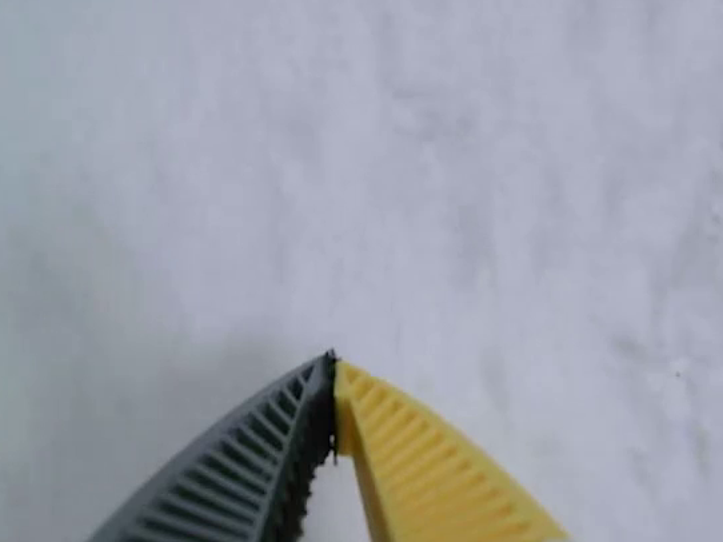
Seen from the camera, which is farther off, the spot at x=286, y=51 or the spot at x=511, y=302? Use a full sentence.
Comparing how far the spot at x=286, y=51 and the spot at x=511, y=302 are from the camera, the farther is the spot at x=286, y=51.

From this vantage point, how far off is the spot at x=599, y=183 (cm)? Use a full sentence.
The distance from the camera to the spot at x=599, y=183 is 15.6 cm.

What is the depth value of the spot at x=48, y=493 (cm)? Tell me briefly.
The spot at x=48, y=493 is at a depth of 15.8 cm.

How far is the spot at x=279, y=92 beyond the spot at x=622, y=342 as seen from the camera (cm)? Use a full sentence.
How much farther the spot at x=279, y=92 is than the spot at x=622, y=342 from the camera: 3.4 cm.

Tell me the distance from the viewpoint to the spot at x=142, y=120. (Unit: cm) Use a full sentence.
The distance between the camera and the spot at x=142, y=120 comes out to 18.4 cm.

